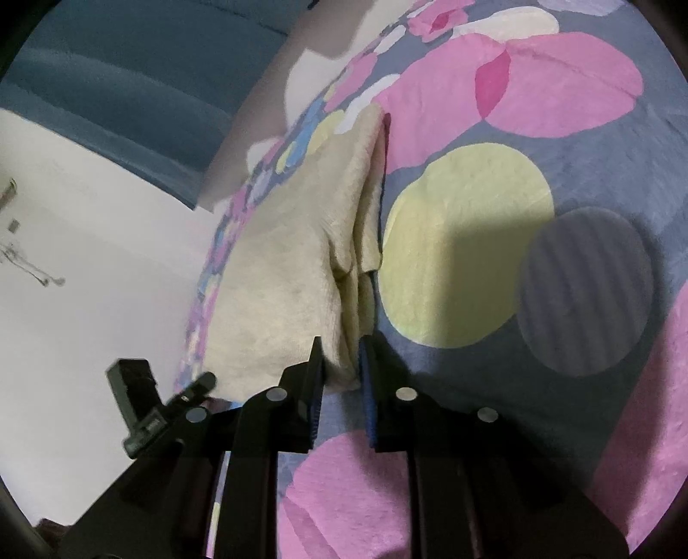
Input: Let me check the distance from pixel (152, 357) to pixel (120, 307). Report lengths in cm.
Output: 31.4 centimeters
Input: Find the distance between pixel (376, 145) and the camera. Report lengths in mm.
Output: 179 millimeters
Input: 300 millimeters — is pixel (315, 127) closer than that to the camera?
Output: no
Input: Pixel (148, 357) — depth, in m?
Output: 0.976 meters
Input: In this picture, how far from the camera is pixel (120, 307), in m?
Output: 0.969 meters
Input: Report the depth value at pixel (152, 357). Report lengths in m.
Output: 0.994 meters
